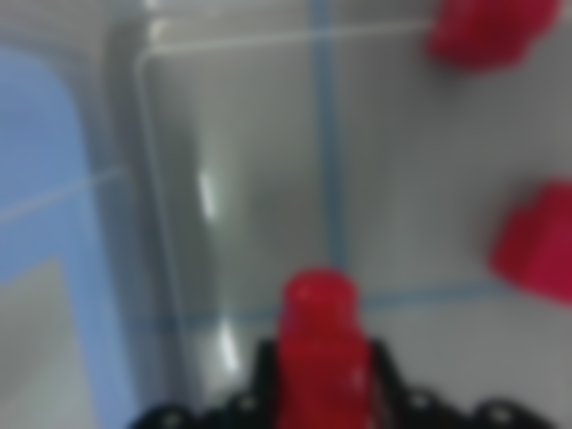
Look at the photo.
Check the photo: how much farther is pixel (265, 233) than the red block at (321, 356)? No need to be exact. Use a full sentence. The depth offset of pixel (265, 233) relative to the red block at (321, 356) is 9 centimetres.
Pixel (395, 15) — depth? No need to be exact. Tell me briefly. The distance between the lens and pixel (395, 15) is 21 centimetres.
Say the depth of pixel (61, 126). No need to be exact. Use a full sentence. From the viewpoint of this photo, pixel (61, 126) is 17 centimetres away.
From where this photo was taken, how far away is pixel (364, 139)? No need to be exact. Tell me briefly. The z-distance from the camera to pixel (364, 139) is 22 centimetres.
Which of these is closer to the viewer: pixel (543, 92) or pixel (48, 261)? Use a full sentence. Checking pixel (543, 92) against pixel (48, 261), the one with less depth is pixel (48, 261).
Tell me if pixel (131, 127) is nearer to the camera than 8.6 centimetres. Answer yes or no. no
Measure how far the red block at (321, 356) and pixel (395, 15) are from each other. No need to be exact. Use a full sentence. The distance from the red block at (321, 356) to pixel (395, 15) is 17 centimetres.
